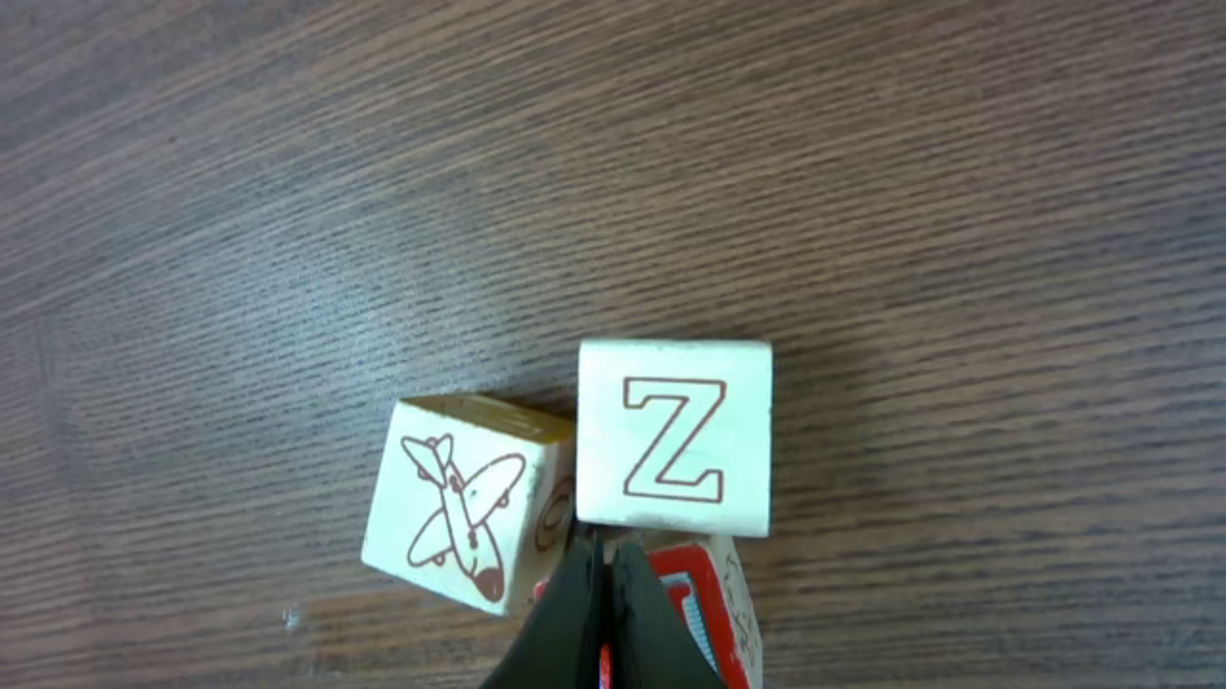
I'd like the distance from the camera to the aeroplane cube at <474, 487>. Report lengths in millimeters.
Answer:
Somewhere near 104mm.
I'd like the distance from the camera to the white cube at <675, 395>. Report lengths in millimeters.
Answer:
Somewhere near 96mm.
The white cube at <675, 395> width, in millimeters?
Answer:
Approximately 29mm.
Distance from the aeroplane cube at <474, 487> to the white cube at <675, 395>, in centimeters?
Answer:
Straight line: 3.7cm.
